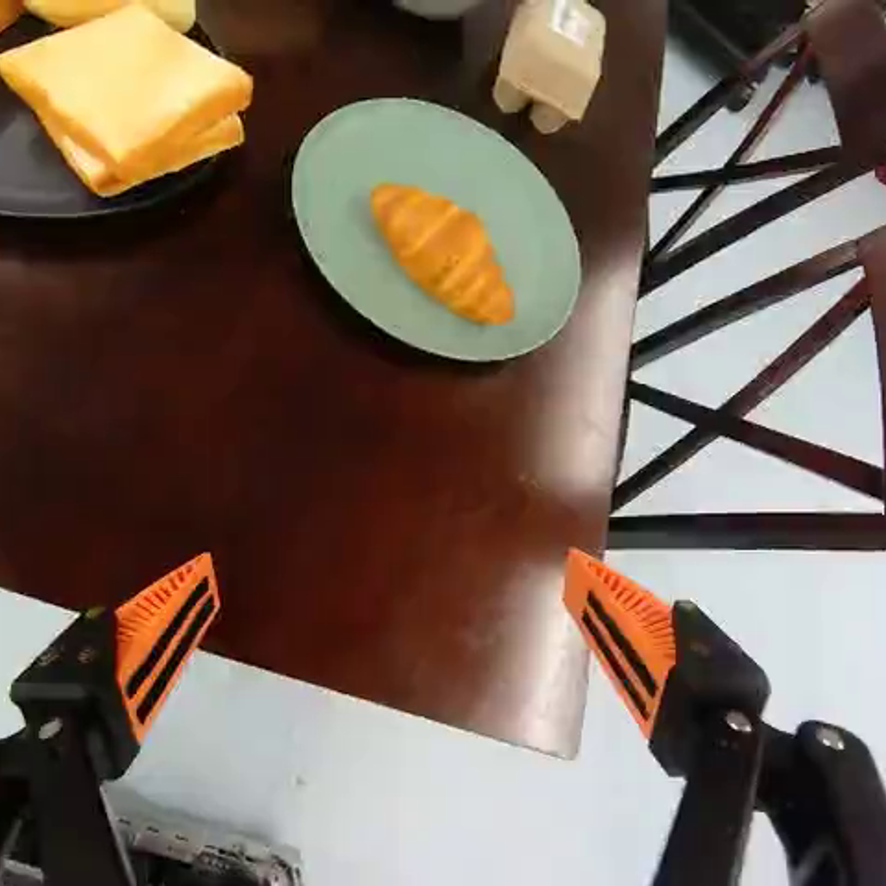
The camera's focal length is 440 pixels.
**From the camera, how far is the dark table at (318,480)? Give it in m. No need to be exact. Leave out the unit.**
0.29

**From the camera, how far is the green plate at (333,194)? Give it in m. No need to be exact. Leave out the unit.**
0.34

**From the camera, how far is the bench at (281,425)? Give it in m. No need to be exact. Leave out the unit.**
0.29

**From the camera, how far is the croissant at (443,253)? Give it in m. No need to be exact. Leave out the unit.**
0.32

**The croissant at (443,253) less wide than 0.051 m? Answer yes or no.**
no

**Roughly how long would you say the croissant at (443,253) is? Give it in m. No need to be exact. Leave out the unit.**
0.12

